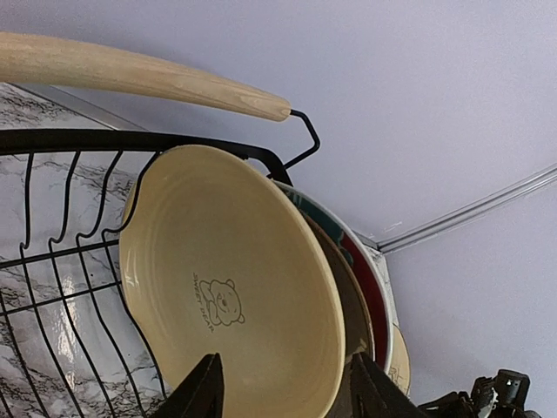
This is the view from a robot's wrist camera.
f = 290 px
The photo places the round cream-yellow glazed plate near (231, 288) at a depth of eighteen centimetres.
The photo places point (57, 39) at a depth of seven centimetres.
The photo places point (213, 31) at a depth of twenty-five centimetres.
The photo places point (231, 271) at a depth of seventeen centimetres.
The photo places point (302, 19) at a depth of twenty-five centimetres.
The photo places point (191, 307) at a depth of twenty centimetres.
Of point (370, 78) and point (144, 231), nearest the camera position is point (144, 231).
